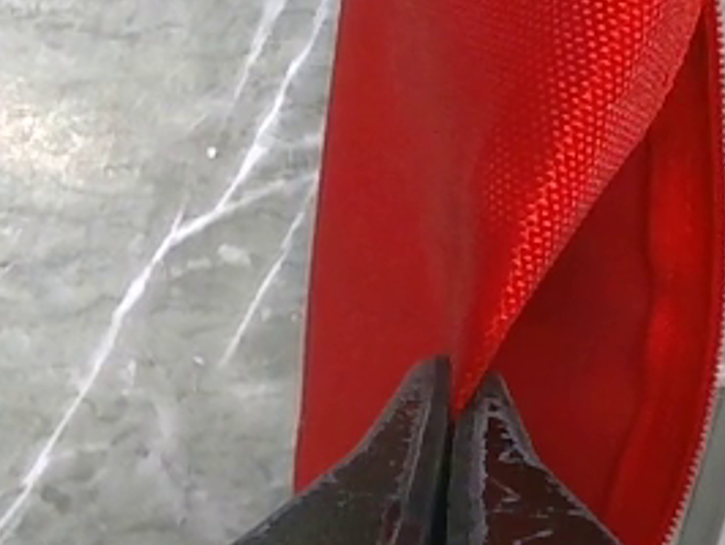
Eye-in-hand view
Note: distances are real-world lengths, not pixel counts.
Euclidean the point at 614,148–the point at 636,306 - 6.4cm
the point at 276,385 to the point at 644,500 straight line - 14.4cm
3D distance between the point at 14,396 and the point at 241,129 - 9.3cm
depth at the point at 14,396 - 29.2cm
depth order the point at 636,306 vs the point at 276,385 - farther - the point at 276,385
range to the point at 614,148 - 12.5cm
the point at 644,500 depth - 18.4cm
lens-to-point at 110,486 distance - 29.7cm
